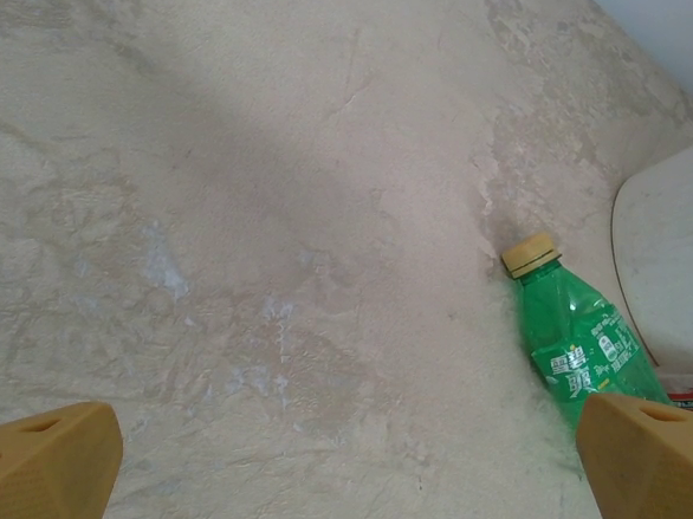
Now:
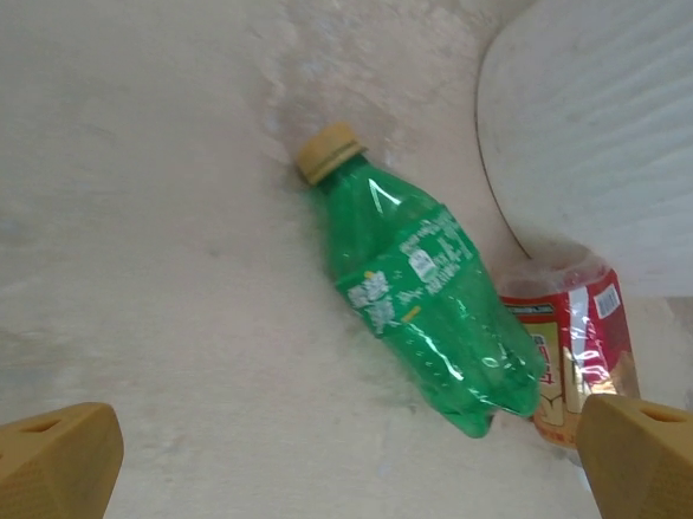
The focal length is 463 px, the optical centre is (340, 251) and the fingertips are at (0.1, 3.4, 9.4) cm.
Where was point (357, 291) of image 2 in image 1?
[561, 360]
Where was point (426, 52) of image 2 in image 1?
[576, 190]
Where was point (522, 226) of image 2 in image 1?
[654, 335]
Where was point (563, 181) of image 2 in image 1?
out of view
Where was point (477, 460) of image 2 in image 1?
out of view
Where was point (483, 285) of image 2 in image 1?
[648, 372]
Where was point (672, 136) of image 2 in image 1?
out of view
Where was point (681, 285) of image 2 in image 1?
out of view
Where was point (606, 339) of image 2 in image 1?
out of view
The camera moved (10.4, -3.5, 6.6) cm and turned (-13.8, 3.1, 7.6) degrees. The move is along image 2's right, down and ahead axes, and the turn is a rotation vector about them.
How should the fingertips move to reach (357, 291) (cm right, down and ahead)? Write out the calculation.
In image 1: (561, 360)
Lens distortion: small
Without the rotation = (561, 360) rotated by (13.8, -3.1, -7.6) degrees = (532, 219)
Disparity in x = 532 - 357 = 175 px
Pixels from centre = 532 - 340 = 192 px
Depth = (focal length · move right - pixels from centre · move ahead) / disparity = (463 · 10.4 - 192 · 6.6) / 175 = (4815.2 - 1267.2) / 175 = 3548 / 175 = 20.3 cm
Right of the camera = (x - centre x) · depth / focal length = (357 - 340) · 20.3 / 463 = 0.7 cm
Down from the camera = (y - centre y) · depth / focal length = (291 - 251) · 20.3 / 463 = 1.8 cm
From the fingertips = (right, down, depth) - fingertips = (0.7, 1.8, 20.3) - (0.1, 3.4, 9.4) = (0.6, -1.6, 10.9) cm
Between the fingers? no
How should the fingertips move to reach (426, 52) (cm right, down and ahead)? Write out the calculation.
In image 1: (576, 190)
Lens distortion: small
Without the rotation = (576, 190) rotated by (13.8, -3.1, -7.6) degrees = (543, 43)
Disparity in x = 543 - 426 = 117 px
Pixels from centre = 543 - 340 = 203 px
Depth = (focal length · move right - pixels from centre · move ahead) / disparity = (463 · 10.4 - 203 · 6.6) / 117 = (4815.2 - 1339.8) / 117 = 3475.4 / 117 = 29.7 cm
Right of the camera = (x - centre x) · depth / focal length = (426 - 340) · 29.7 / 463 = 5.5 cm
Down from the camera = (y - centre y) · depth / focal length = (52 - 251) · 29.7 / 463 = -12.8 cm
From the fingertips = (right, down, depth) - fingertips = (5.5, -12.8, 29.7) - (0.1, 3.4, 9.4) = (5.4, -16.2, 20.3) cm
Between the fingers? no
